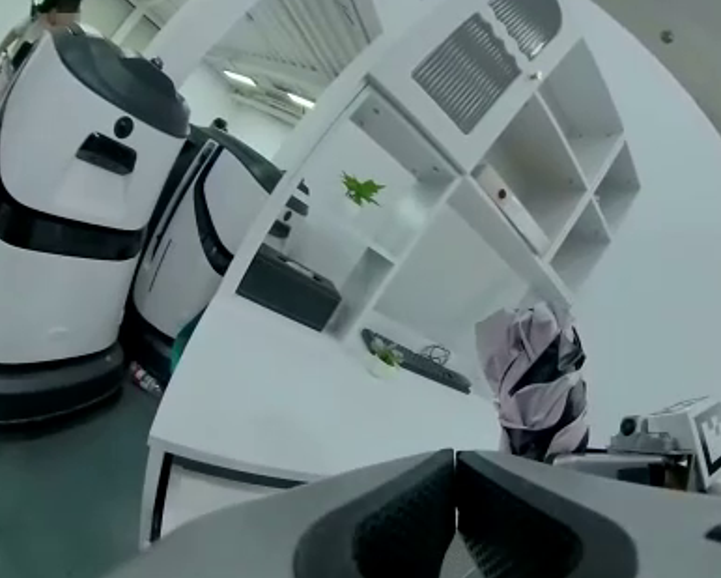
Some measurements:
(1) what is distance of the umbrella near (533, 382) to the camera
(in m) No need to be exact. Just the number.
Solution: 0.15
(2) Report the point-to-point distance between the surface at (299, 367) and the surface at (641, 143). (in m) No need to be exact. Just the number.
Solution: 1.78
(3) depth of the surface at (656, 167)
(in m) No need to be exact. Just the number.
Solution: 0.85
(4) Estimate the real-world distance between the umbrella near (533, 382) and the surface at (624, 526). (in m) No need to be exact. Just the number.
Solution: 0.13
(5) How far away does the surface at (624, 526) sit from the point where this was shot in m? No need to be exact. Just the number.
Solution: 0.03
